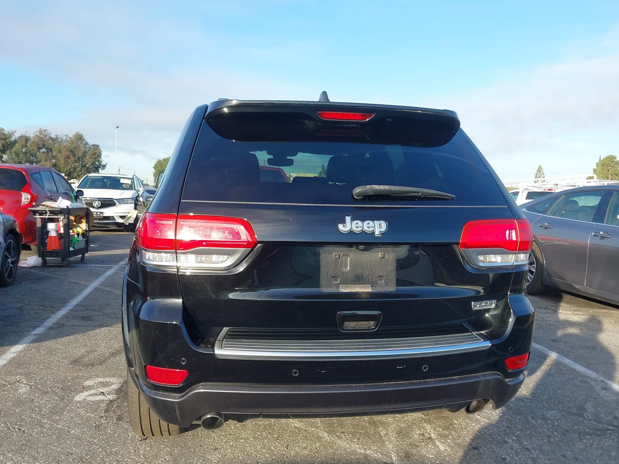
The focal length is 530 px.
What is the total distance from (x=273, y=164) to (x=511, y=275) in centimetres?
129

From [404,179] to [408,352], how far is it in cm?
85

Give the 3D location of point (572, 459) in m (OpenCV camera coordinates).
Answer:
(1.46, 1.26, 2.90)

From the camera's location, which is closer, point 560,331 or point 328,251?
point 328,251

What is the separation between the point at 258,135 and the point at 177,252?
0.73 meters

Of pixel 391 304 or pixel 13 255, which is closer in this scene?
pixel 391 304

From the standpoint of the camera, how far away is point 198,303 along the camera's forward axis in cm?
232

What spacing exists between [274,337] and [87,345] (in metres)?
2.97

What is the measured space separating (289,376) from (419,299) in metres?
0.69

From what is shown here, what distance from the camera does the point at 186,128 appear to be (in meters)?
2.74

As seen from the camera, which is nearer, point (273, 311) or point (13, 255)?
point (273, 311)

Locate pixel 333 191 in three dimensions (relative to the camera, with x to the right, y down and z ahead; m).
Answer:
(0.11, -0.19, 2.45)

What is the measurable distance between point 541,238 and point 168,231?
589 centimetres

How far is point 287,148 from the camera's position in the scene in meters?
2.65

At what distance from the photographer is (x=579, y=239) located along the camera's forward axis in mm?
6311

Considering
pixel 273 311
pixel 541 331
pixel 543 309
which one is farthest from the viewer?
pixel 543 309

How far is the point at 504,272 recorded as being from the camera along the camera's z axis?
101 inches

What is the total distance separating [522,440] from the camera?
309 centimetres

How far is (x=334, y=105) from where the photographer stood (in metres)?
2.65

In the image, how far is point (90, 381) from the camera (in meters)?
3.84

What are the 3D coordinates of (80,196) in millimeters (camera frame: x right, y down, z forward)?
(-4552, -702, 10600)

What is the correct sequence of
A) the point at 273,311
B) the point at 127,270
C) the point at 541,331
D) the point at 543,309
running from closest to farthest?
the point at 273,311, the point at 127,270, the point at 541,331, the point at 543,309

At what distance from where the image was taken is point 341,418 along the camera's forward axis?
3.15 meters
